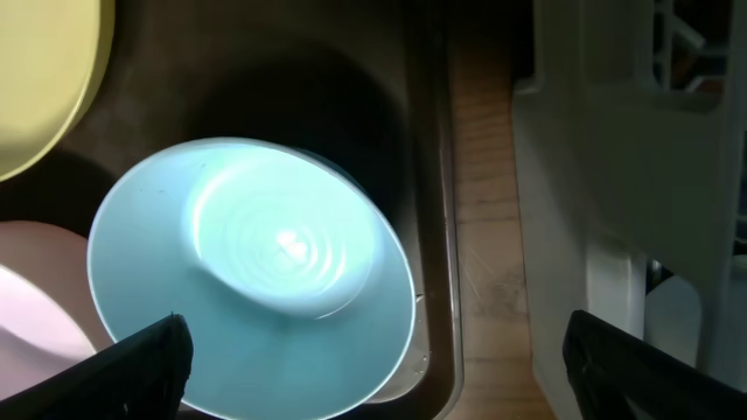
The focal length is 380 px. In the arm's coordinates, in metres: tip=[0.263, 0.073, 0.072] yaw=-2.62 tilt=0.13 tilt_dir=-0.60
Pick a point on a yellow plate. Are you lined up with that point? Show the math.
Yellow plate: pixel (55, 30)
Where the gripper would land: (380, 235)
Error right in the picture: about -0.131 m
Error up in the picture: about 0.082 m
Picture right, in the arm's axes = (cos(yaw), sin(yaw)) = (cos(-2.62), sin(-2.62)) = (-0.867, -0.498)
Picture up, in the arm's axes = (-sin(yaw), cos(yaw)) = (0.498, -0.867)
Move = error right * picture right + error up * picture up = -0.131 * (-0.867, -0.498) + 0.082 * (0.498, -0.867) = (0.154, -0.006) m
Goal = tip + move = (0.263, 0.073) + (0.154, -0.006) = (0.417, 0.067) m
Distance to move = sqrt(0.154^2 + (-0.006)^2) = 0.154 m
Lined up (within 0.02 m)? 0.154 >= 0.02, so no
